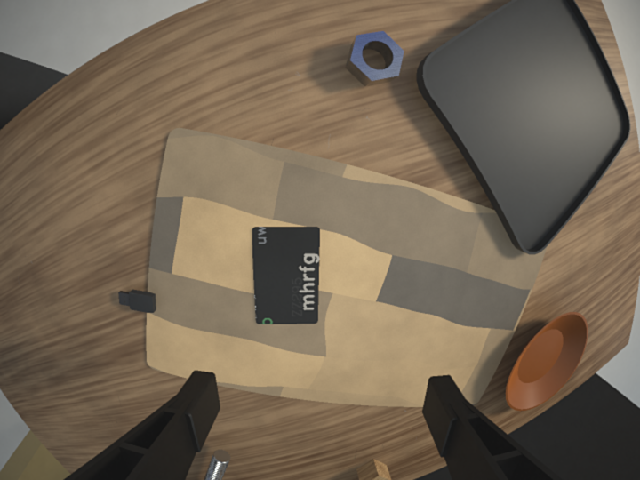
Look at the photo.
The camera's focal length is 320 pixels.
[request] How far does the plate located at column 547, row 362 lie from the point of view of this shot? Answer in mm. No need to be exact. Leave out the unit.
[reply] 323
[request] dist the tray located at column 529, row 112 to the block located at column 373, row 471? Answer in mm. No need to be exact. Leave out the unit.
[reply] 435
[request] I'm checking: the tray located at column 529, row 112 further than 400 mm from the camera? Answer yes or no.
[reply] No.
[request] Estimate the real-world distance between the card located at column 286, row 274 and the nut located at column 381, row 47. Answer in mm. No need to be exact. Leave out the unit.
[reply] 199
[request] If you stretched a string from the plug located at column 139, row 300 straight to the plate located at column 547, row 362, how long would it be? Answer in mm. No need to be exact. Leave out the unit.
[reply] 476
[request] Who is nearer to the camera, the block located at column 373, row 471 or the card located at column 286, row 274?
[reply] card
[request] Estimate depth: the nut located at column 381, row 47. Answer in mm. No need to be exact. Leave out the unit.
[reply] 214
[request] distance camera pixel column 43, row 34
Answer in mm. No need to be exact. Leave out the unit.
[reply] 816
